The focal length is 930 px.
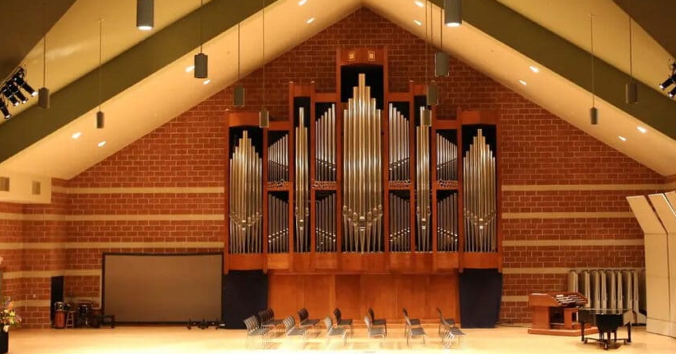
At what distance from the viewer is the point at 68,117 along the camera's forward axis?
1347 centimetres

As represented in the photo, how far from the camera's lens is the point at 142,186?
57.9ft

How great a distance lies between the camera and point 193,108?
57.9ft

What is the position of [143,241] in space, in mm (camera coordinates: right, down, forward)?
(-3656, 1221, 17588)

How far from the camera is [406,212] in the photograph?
53.5ft

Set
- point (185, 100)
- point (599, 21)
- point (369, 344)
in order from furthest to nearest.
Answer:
point (185, 100), point (369, 344), point (599, 21)

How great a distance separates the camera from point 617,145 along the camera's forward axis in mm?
16861

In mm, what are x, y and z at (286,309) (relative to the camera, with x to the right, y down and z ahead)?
(-950, 2435, 17108)

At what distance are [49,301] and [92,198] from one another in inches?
81.6

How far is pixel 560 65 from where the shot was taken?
13.7m

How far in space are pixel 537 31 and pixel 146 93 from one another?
616cm

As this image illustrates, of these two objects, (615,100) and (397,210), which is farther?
(397,210)

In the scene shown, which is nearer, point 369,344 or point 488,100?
point 369,344

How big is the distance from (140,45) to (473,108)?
263 inches

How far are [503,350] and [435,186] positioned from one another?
378 centimetres

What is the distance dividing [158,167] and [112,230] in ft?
4.79

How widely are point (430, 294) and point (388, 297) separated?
2.50 ft

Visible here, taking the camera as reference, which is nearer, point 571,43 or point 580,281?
point 571,43

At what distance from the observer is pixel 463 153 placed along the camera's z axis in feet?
53.9

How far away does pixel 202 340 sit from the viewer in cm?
1503

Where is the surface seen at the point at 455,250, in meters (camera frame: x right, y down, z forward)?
(2.05, 1.29, 16.21)

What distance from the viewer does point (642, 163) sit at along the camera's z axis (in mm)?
17084

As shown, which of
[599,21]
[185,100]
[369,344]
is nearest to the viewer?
[599,21]
